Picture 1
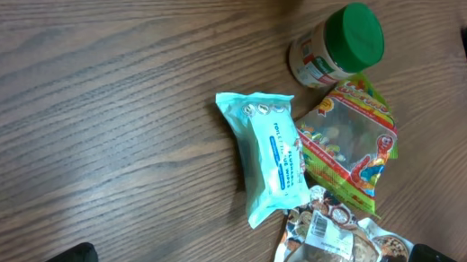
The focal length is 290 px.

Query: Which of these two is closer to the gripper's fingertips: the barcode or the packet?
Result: The packet
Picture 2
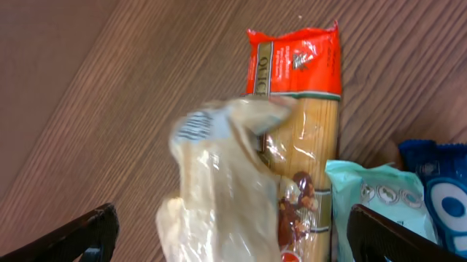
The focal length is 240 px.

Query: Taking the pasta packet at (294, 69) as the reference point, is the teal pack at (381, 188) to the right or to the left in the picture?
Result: Right
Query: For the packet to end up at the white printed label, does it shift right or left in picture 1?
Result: Right
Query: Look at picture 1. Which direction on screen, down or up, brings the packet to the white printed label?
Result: Down
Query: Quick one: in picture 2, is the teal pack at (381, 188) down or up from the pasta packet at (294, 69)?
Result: Down
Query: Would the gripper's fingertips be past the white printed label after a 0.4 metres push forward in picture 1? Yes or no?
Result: Yes
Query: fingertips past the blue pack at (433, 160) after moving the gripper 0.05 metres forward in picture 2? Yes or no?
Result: No
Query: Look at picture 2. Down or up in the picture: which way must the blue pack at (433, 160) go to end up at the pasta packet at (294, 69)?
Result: Up
